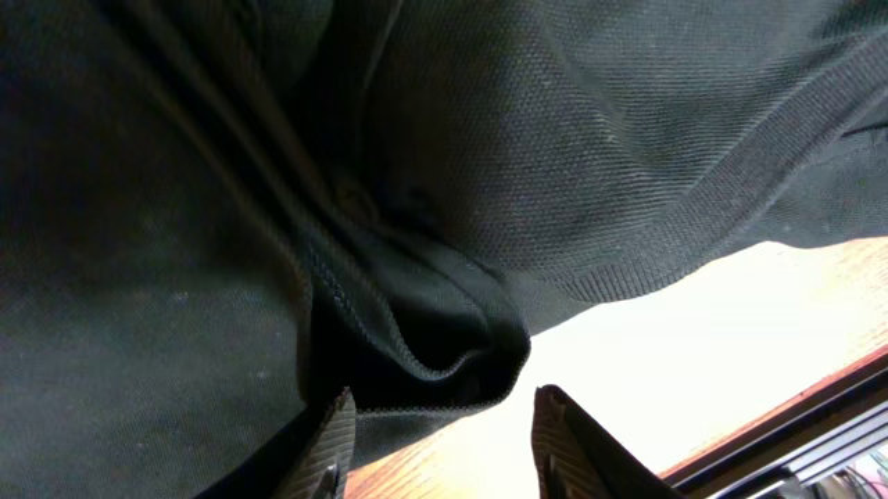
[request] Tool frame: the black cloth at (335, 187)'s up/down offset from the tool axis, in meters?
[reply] 0.042 m up
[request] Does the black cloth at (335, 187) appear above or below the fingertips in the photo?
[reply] above
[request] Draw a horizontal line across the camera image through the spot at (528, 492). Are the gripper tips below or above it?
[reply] above
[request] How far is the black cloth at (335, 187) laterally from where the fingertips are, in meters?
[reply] 0.022 m left
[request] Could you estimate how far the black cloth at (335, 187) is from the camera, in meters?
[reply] 0.095 m
